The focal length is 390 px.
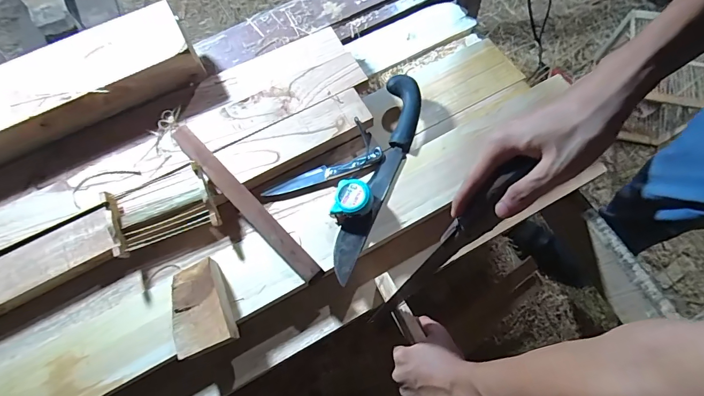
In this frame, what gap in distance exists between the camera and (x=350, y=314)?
591 millimetres

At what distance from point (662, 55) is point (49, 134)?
31.22 inches

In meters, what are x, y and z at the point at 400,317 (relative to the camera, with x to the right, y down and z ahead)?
(0.069, 0.170, 0.554)

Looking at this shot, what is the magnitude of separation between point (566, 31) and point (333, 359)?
4.597ft

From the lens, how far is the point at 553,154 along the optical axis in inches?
11.35

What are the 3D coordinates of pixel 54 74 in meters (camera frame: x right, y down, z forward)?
(-0.455, -0.189, 0.598)

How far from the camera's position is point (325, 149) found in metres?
0.639

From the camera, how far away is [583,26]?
1.430 m

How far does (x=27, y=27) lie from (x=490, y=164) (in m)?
2.150

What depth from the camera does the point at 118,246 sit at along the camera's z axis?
55.3 cm

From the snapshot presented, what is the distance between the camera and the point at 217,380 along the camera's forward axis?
0.567 metres

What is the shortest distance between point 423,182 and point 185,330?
40.1 cm

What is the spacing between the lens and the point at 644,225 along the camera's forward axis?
76.5 centimetres

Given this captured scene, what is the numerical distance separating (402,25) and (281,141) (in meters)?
0.364

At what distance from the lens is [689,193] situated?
0.586 m

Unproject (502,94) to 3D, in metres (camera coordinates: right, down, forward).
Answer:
(0.271, -0.185, 0.701)

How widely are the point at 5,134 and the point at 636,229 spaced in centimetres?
111.0

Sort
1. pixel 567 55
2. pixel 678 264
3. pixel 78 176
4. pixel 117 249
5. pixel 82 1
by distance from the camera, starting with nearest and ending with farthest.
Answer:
pixel 117 249, pixel 78 176, pixel 678 264, pixel 567 55, pixel 82 1

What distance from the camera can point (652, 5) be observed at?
1416 millimetres

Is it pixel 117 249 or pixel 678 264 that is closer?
pixel 117 249

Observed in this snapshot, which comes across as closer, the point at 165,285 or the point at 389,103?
the point at 165,285

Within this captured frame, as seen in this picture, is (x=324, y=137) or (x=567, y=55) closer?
(x=324, y=137)

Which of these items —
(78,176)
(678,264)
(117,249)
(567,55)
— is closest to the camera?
(117,249)
